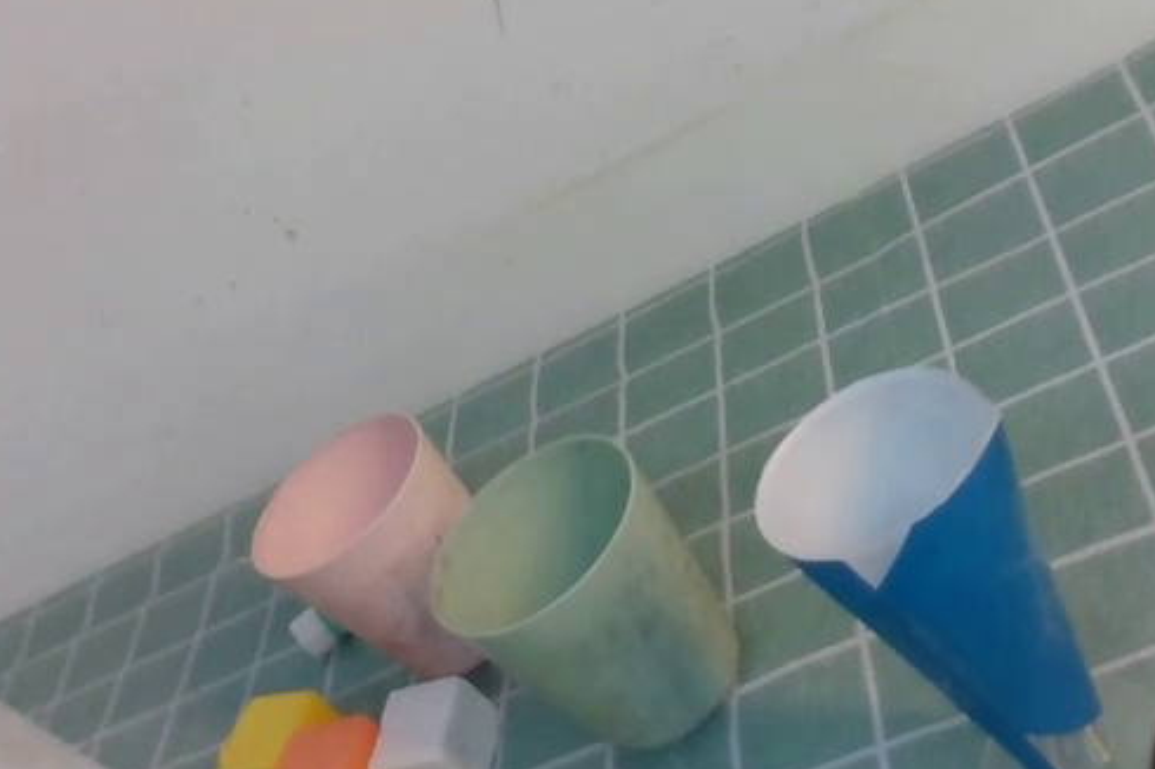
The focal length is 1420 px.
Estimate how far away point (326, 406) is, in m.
0.728
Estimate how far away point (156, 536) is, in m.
0.782
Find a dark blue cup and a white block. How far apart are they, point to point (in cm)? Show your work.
Dark blue cup: pixel (948, 548), depth: about 31.2 cm
White block: pixel (434, 739), depth: about 49.9 cm
Difference across the image: about 16.6 cm
Depth difference = 49.9 - 31.2 = 18.7 cm
Straight-line distance = sqrt(difference across the image^2 + depth difference^2) = sqrt(16.6^2 + 18.7^2) = 25.0 cm
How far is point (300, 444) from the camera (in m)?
0.743
